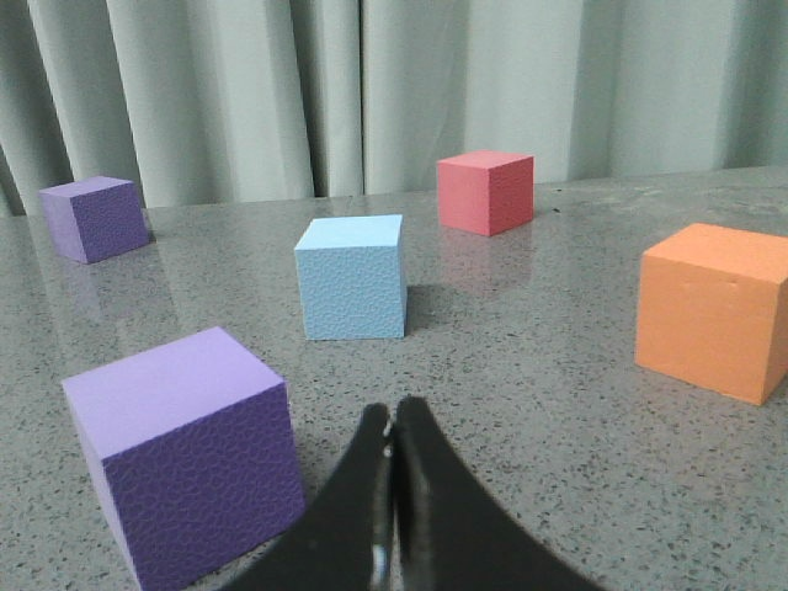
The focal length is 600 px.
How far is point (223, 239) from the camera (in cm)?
57.2
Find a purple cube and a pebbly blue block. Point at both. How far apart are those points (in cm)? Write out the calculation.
Purple cube: pixel (186, 457), depth ≈ 19.7 cm
Pebbly blue block: pixel (353, 277), depth ≈ 35.2 cm
Gap across the image ≈ 7.4 cm
Depth gap = 35.2 − 19.7 = 15.5 cm
Distance = √(gap across the image² + depth gap²) = √(7.4² + 15.5²) = 17.2 cm
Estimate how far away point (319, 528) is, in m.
0.07
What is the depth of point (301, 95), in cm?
67.2
